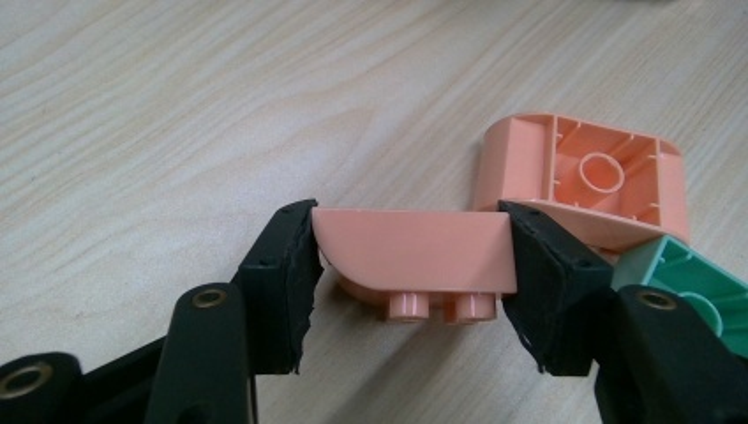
Tell me how wide the peach plastic curved brick is.
-> 2.3 cm
Depth-wise, the wooden bench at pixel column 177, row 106 or the peach plastic curved brick: which comes first?
A. the wooden bench
B. the peach plastic curved brick
-> B
How far does the peach plastic curved brick extend at its longest?
A. 11.9 cm
B. 6.7 cm
C. 3.8 cm
-> C
